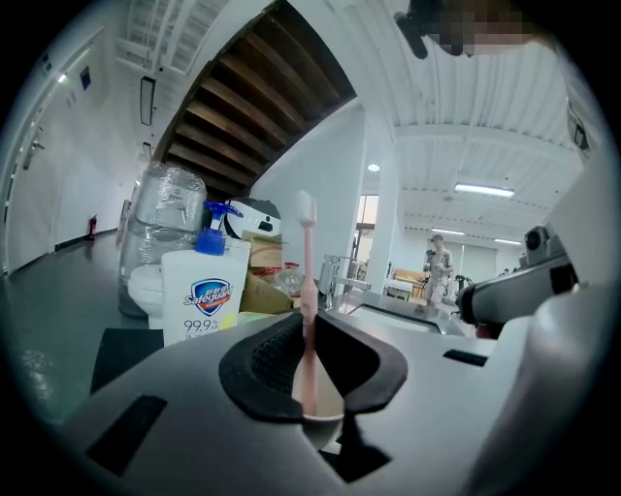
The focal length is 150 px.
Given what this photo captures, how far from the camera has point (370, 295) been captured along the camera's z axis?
2.426 ft

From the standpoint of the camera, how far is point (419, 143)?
5.459 ft

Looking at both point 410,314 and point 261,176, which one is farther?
point 261,176

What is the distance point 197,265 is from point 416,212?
5340 millimetres

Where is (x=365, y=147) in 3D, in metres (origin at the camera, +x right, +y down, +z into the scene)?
(0.533, -0.952, 1.214)

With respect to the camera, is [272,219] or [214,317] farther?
[272,219]

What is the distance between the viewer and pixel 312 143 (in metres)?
1.511

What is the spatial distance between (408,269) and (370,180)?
3706mm

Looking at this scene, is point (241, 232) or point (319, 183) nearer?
point (241, 232)

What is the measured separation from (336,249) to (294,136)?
1.497m

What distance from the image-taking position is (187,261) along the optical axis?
111 millimetres

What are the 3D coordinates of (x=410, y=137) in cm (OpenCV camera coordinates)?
(131.0, -141.8, 141.7)

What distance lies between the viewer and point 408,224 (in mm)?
4361

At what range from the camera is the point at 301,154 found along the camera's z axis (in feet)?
5.188

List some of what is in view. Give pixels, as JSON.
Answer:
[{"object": "pink toothbrush", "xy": [308, 282]}]

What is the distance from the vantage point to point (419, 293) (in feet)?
13.048

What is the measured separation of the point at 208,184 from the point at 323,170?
1573 millimetres

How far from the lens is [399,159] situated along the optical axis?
1.846 meters
